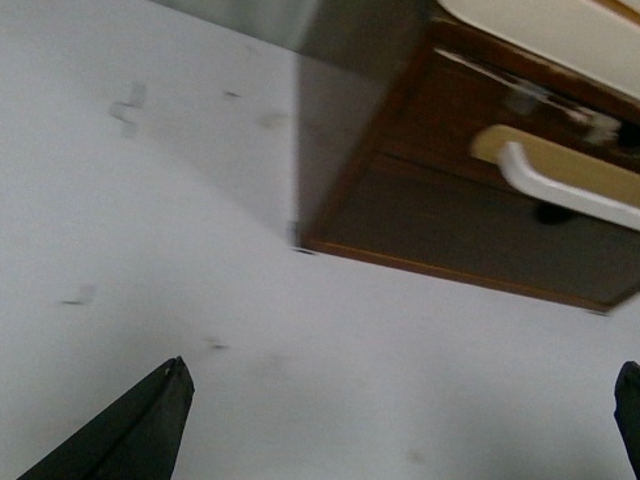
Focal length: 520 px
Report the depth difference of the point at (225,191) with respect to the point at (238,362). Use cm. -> 8.3 centimeters
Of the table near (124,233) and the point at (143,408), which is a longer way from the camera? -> the table near (124,233)
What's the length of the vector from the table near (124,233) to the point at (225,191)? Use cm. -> 8.5 centimeters
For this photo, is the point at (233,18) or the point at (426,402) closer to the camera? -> the point at (426,402)
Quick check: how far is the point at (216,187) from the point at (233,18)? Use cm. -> 23.0 centimeters
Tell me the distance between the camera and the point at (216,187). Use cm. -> 41.1 centimeters
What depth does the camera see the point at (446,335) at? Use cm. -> 40.1 centimeters
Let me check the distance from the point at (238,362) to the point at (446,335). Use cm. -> 16.7 centimeters
